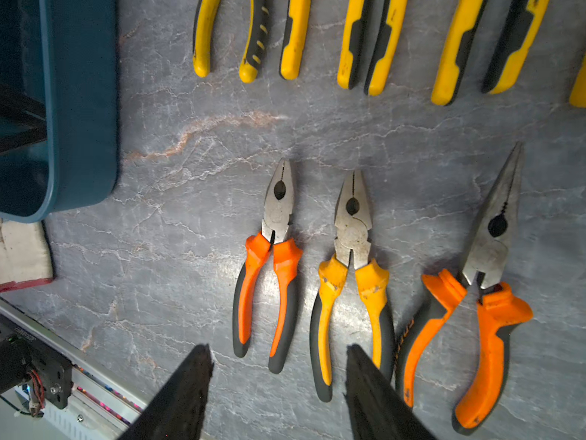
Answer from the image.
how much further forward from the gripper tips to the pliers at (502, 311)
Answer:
4.1 centimetres
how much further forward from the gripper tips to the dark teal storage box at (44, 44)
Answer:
14.6 centimetres
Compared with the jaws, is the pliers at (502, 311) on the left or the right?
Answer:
right
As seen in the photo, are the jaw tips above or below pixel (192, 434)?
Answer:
above
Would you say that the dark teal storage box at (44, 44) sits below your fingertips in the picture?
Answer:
no
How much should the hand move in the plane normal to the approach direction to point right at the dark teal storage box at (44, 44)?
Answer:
left by 16.4 centimetres, up by 11.1 centimetres
